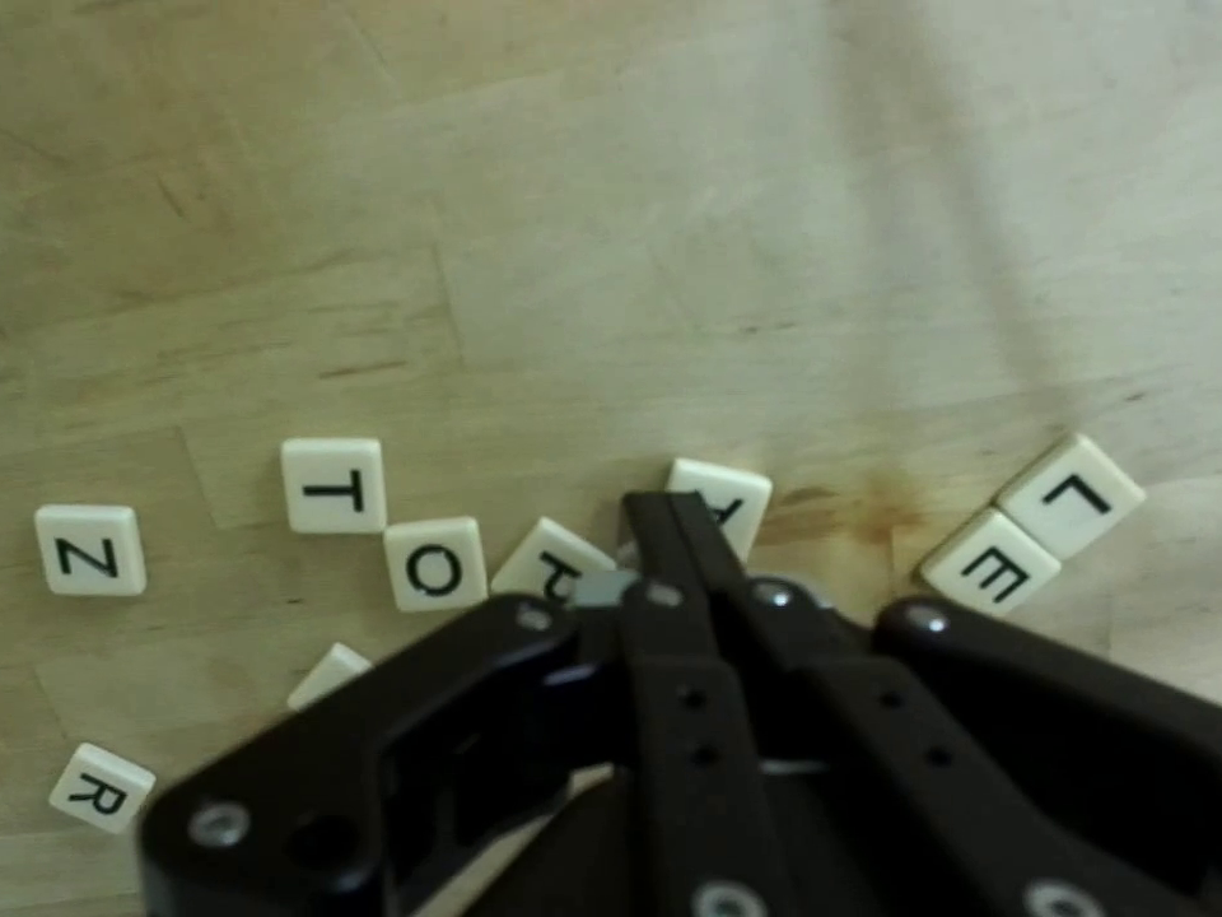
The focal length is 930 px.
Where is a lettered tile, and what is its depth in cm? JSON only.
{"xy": [89, 536], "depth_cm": 18.4}
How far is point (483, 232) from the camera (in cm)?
16.1
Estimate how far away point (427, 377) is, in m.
0.172
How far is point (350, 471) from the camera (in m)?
0.176
